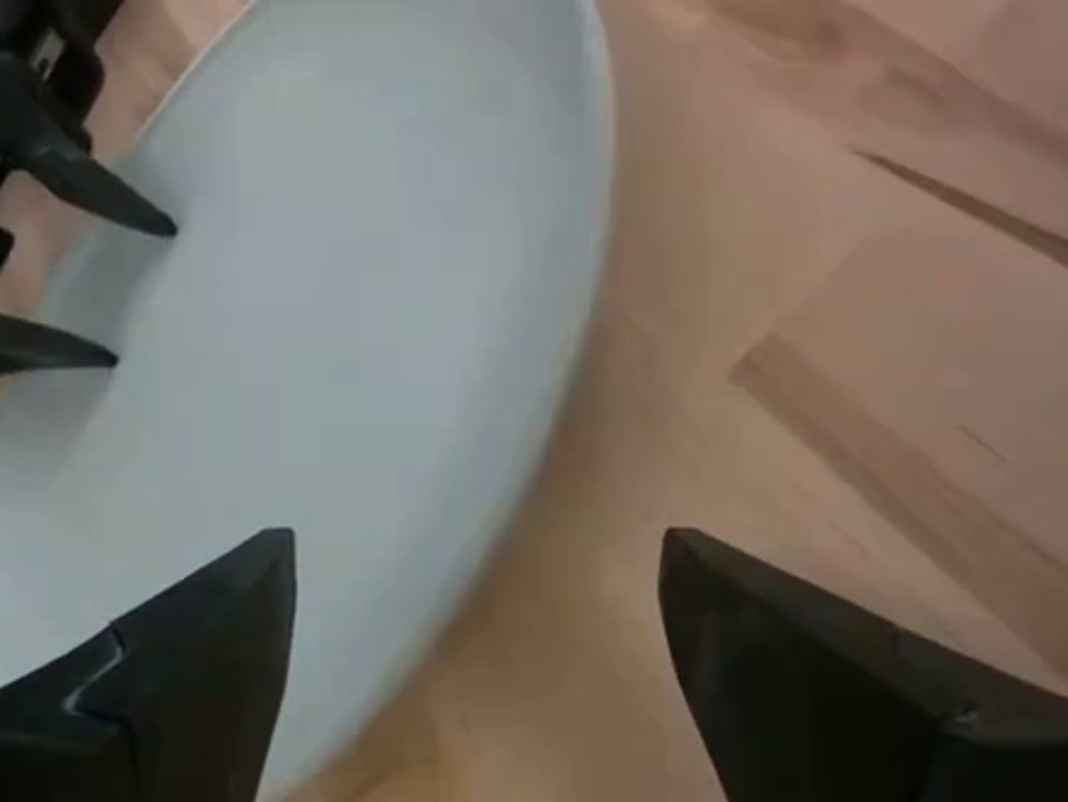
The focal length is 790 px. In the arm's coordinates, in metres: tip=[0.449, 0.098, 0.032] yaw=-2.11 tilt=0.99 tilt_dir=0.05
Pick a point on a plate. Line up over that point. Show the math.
Plate: at (317, 341)
Spot straight below the gripper: (641, 609)
Gap right in the image ~ -0.086 m
Gap up in the image ~ 0.083 m
Image right, in the arm's axes = (cos(yaw), sin(yaw)) = (cos(-2.11), sin(-2.11)) = (-0.513, -0.858)
Image up, in the arm's axes = (-sin(yaw), cos(yaw)) = (0.858, -0.513)
Move = gap right * image right + gap up * image up = -0.086 * (-0.513, -0.858) + 0.083 * (0.858, -0.513) = (0.115, 0.031) m
Target = tip + move = (0.449, 0.098) + (0.115, 0.031) = (0.564, 0.129) m
Length of the move = sqrt(0.115**2 + 0.031**2) = 0.119 m
Lined up to begin with (within 0.02 m)? 0.119 >= 0.02, so no
